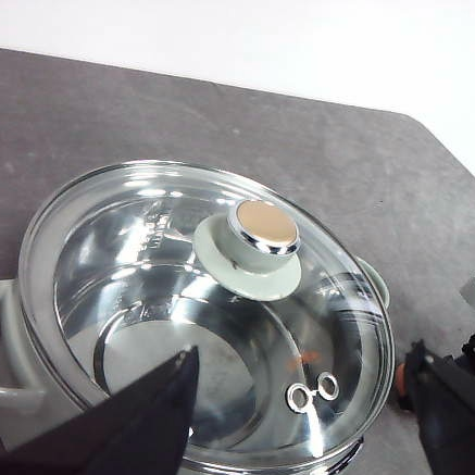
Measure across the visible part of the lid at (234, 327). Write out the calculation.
Actual span: about 23.3 cm
Opposite edges: (31, 224), (383, 403)
Span in the image = sqrt((383 - 31)^2 + (403 - 224)^2) = 395 px
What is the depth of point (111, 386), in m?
0.352
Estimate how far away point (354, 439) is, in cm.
28.4
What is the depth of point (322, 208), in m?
0.700
